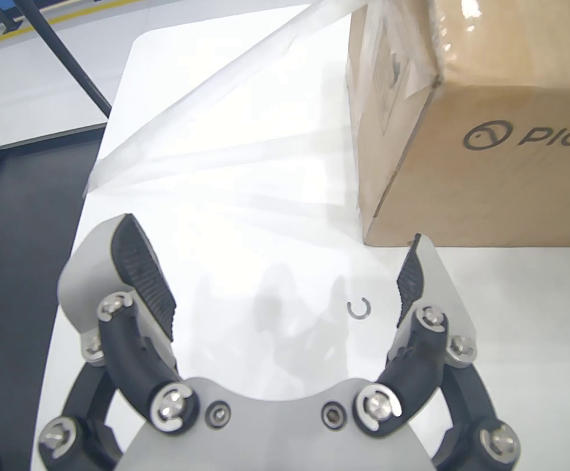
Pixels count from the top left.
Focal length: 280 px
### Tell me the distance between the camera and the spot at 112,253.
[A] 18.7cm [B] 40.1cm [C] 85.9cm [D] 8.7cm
[D] 8.7cm

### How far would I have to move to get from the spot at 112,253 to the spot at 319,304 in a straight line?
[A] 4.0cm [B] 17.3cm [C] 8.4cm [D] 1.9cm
[B] 17.3cm

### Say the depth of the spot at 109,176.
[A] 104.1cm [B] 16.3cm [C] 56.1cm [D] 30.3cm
[D] 30.3cm

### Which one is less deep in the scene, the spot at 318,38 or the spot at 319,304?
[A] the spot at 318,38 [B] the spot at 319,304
[B] the spot at 319,304

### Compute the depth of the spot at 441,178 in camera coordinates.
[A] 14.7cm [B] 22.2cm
[A] 14.7cm

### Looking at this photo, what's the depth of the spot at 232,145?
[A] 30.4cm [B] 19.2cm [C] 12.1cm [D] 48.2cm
[A] 30.4cm

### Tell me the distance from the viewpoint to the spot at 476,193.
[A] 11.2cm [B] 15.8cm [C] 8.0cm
[B] 15.8cm

